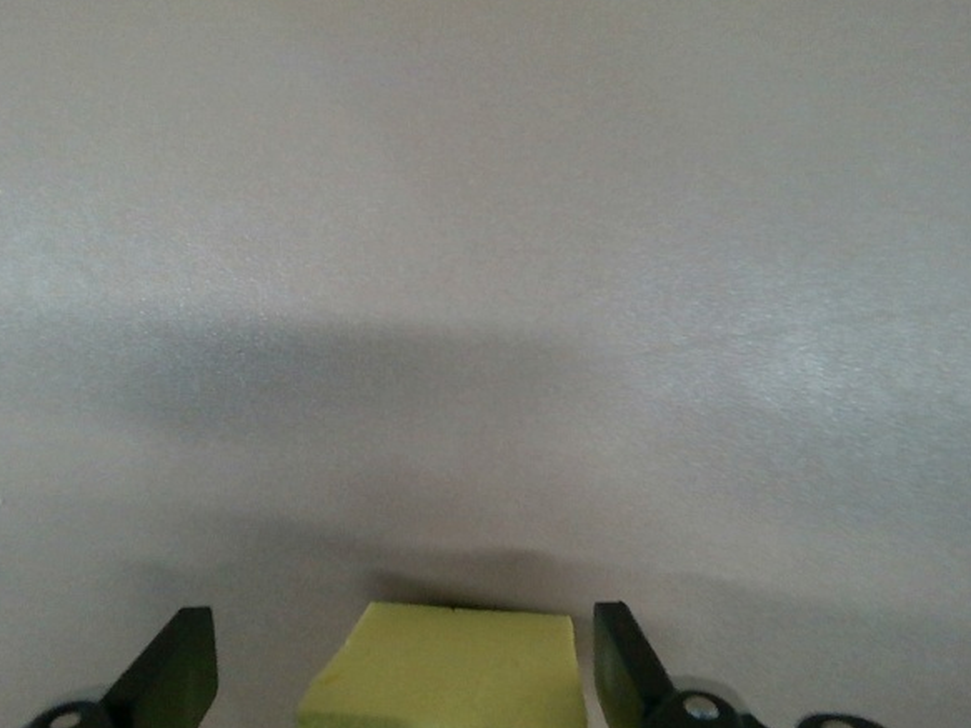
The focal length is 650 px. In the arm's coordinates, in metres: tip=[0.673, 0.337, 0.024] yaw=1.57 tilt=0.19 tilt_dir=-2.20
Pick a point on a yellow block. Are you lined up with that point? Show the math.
Yellow block: at (455, 682)
Where the gripper would land: (426, 578)
Gap right in the image ≈ 0.015 m
Gap up in the image ≈ -0.009 m
Image right, in the arm's axes = (cos(yaw), sin(yaw)) = (cos(1.57), sin(1.57)) = (0.001, 1.000)
Image up, in the arm's axes = (-sin(yaw), cos(yaw)) = (-1.000, 0.001)
Move = gap right * image right + gap up * image up = 0.015 * (0.001, 1.000) + (-0.009) * (-1.000, 0.001) = (0.009, 0.015) m
Goal = tip + move = (0.673, 0.337) + (0.009, 0.015) = (0.682, 0.352) m
Length of the move = sqrt(0.009^2 + 0.015^2) = 0.017 m
Lined up (within 0.02 m)? 0.017 < 0.02, so yes
